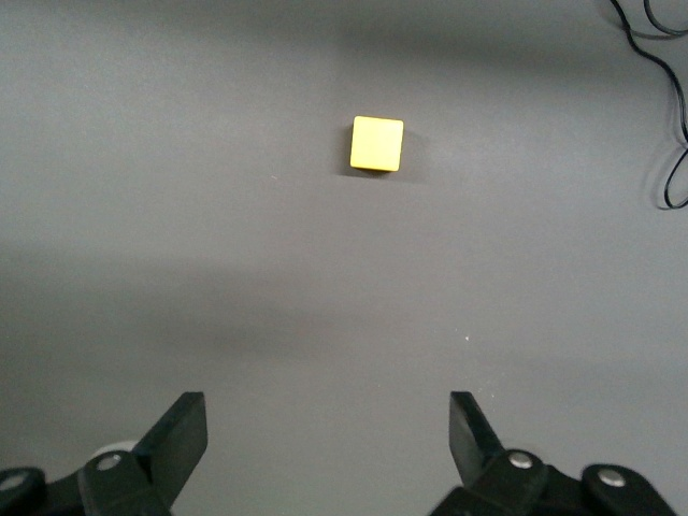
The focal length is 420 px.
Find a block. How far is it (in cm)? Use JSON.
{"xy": [376, 143], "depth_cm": 42.1}
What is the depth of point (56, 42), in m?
0.46
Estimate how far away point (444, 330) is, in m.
0.51
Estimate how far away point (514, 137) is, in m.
0.47
